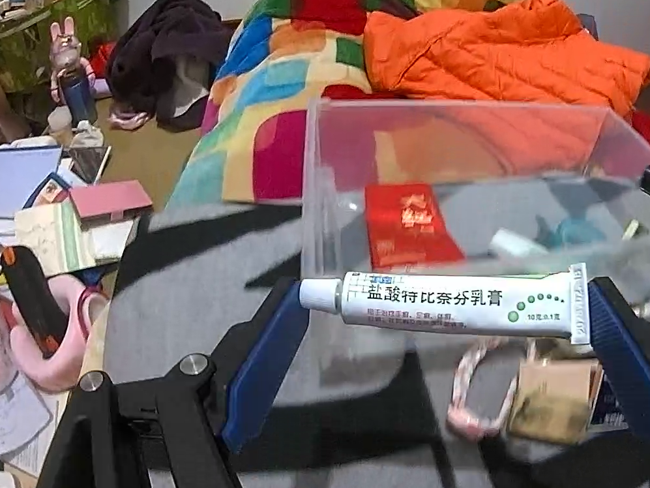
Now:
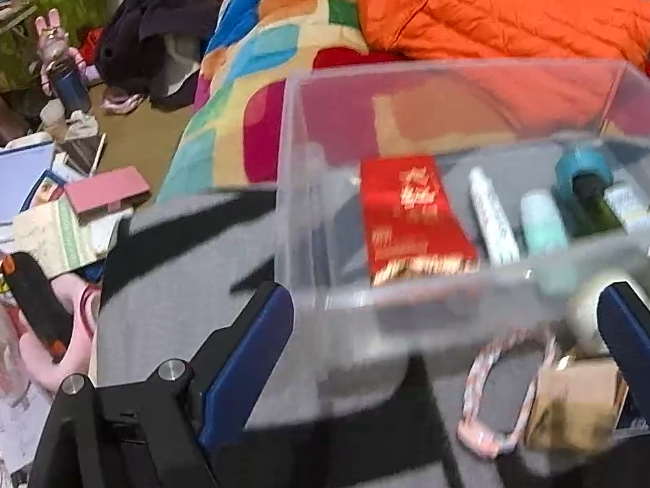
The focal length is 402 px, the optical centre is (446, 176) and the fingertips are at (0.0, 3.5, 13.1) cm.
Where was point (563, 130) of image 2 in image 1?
[551, 170]
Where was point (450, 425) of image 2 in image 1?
[440, 412]
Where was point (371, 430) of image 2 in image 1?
[367, 413]
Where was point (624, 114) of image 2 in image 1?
[608, 158]
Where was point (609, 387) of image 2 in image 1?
[585, 383]
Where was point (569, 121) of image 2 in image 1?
[557, 162]
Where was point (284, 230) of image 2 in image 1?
[303, 234]
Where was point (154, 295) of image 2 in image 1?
[170, 289]
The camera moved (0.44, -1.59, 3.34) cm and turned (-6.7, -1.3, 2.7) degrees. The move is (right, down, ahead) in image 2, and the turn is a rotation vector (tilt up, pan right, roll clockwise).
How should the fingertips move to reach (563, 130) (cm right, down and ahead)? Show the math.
Same point in image 1: (551, 170)
Lens distortion: too large to triangulate
Estimated depth ~ 32.4 cm
Right of the camera ~ 9.8 cm
Down from the camera ~ -3.8 cm
Offset = (right, down, depth) - fingertips = (9.8, -3.8, 32.4) - (0.0, 3.5, 13.1) = (9.8, -7.3, 19.3) cm
Between the fingers? no
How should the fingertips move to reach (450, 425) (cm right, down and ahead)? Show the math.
Same point in image 1: (440, 412)
Lens distortion: significant, but it mostly cancels in the depth
Corrected for the turn = (440, 412) rotated by (6.7, 1.3, -2.7) degrees = (459, 352)
Disparity in y = 352 - 425 = -73 px
Pixels from centre = 352 - 176 = 176 px
Depth = (focal length * move down - pixels from centre * move ahead) / disparity = (402 * (-1.59) - 176 * 3.34) / (-73) = (-639.18 - 587.84) / (-73) = -1227.02 / (-73) = 16.8 cm
Right of the camera ~ 0.2 cm
Down from the camera ~ 12.2 cm
Offset = (right, down, depth) - fingertips = (0.2, 12.2, 16.8) - (0.0, 3.5, 13.1) = (0.2, 8.7, 3.7) cm
Between the fingers? no
